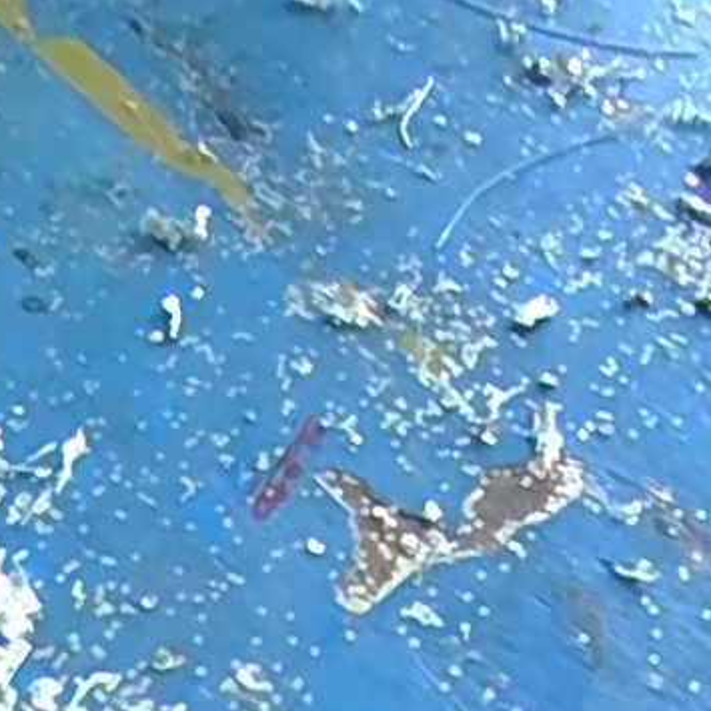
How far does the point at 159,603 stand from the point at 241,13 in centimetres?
31.6

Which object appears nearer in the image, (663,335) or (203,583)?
(203,583)

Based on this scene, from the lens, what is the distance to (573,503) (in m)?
0.384

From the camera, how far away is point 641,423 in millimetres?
402

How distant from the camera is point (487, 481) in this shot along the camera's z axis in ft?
1.285

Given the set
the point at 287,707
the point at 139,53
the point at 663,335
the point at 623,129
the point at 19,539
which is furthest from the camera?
the point at 139,53

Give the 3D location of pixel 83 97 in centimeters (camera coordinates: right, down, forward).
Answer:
(-12.0, -11.4, 53.6)

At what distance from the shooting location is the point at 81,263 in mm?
469

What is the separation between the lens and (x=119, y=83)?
0.541 m

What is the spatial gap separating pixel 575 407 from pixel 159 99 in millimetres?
240

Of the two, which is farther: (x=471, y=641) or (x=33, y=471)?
(x=33, y=471)

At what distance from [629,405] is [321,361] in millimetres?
106

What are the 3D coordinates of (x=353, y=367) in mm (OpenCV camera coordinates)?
(-1, 4, 426)

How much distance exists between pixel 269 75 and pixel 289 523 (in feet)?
0.779

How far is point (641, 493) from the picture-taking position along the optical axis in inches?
15.11

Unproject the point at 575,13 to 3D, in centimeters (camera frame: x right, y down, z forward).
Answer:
(10.1, -15.7, 56.0)

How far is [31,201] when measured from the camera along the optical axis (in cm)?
49.4

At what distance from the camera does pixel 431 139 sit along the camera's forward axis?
50.5cm

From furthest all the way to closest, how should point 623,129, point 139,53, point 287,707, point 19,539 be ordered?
point 139,53, point 623,129, point 19,539, point 287,707

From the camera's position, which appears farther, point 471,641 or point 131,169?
point 131,169

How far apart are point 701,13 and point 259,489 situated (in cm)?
32.2

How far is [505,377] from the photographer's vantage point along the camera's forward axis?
1.375 ft

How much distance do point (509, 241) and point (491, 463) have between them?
0.103 meters
